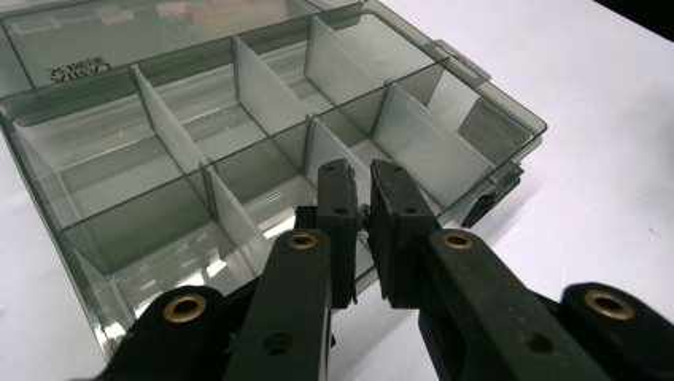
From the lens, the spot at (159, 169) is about 0.163 meters away.
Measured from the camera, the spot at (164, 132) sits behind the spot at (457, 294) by 0.095 meters.
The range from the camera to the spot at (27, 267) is 0.130 meters.
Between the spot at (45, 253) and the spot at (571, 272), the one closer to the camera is the spot at (45, 253).
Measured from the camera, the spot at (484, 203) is 0.153 meters away.
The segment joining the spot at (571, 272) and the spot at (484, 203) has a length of 0.065 meters.
